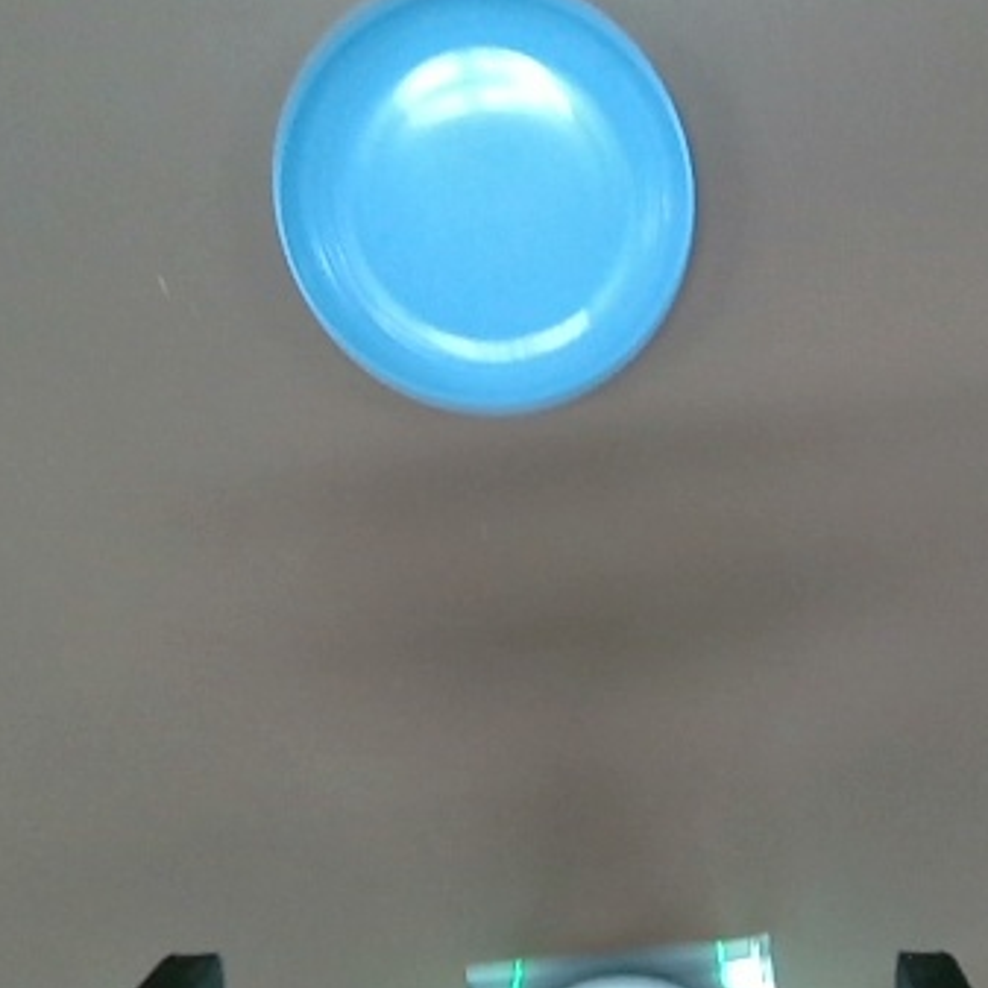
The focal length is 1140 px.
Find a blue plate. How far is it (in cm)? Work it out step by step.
Location: (482, 142)
Edges: (277, 192), (693, 192)
Size in pixels = 693 - 277 = 416 px
Physical size ≈ 19.8 cm
Distance = focal length · physical size / size in pixels = 1140 · 19.8 / 416 = 54.3 cm
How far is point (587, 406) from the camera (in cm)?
59.6
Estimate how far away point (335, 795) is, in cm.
67.0
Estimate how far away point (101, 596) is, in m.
0.622
